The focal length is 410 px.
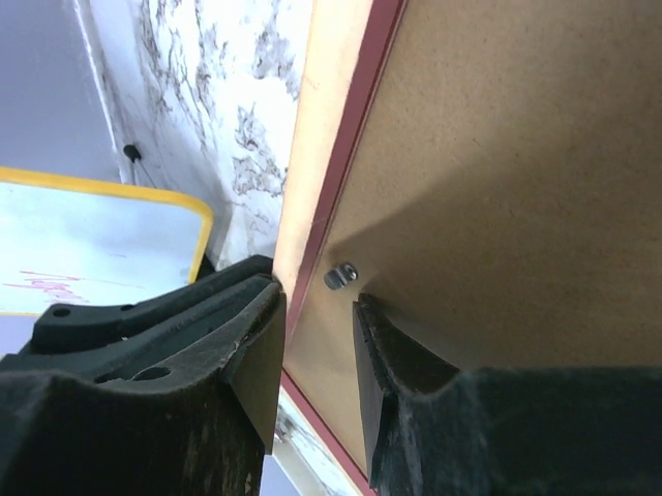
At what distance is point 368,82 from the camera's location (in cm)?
9.0

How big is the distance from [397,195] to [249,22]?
0.270 feet

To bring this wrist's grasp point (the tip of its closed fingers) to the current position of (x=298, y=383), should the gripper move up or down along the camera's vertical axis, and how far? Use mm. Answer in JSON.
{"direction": "down", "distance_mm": 73}

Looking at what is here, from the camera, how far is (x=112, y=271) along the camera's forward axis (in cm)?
30.9

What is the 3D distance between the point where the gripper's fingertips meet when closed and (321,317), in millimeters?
37

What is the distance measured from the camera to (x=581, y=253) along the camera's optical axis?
0.073 meters

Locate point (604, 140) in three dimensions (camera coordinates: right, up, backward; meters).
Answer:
(0.042, 0.017, -0.062)

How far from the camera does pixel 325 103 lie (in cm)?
9.6

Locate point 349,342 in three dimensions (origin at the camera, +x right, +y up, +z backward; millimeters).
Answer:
(6, -39, -174)

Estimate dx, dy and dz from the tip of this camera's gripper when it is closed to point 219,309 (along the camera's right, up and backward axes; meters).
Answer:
(-0.045, -0.007, -0.032)

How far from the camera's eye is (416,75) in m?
0.082

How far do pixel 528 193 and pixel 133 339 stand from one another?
0.175 m

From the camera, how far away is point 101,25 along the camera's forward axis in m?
0.271

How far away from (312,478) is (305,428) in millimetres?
176

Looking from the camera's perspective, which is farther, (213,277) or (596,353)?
(213,277)

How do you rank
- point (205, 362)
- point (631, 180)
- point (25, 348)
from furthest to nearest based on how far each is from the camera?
point (25, 348), point (205, 362), point (631, 180)

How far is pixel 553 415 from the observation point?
0.033 m

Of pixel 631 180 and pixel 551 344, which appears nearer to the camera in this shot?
pixel 631 180

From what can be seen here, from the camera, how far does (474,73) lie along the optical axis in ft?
0.238

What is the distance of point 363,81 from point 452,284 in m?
0.054

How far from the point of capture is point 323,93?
0.094 metres

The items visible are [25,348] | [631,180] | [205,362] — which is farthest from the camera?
[25,348]

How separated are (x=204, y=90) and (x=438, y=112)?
0.144 meters

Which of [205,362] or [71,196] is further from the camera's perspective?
[71,196]

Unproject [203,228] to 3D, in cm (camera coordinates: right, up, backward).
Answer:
(-7.9, 1.3, -24.3)

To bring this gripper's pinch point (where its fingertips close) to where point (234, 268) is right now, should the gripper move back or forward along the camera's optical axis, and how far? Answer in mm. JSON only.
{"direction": "forward", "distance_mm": 52}

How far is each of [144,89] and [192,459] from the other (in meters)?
0.264
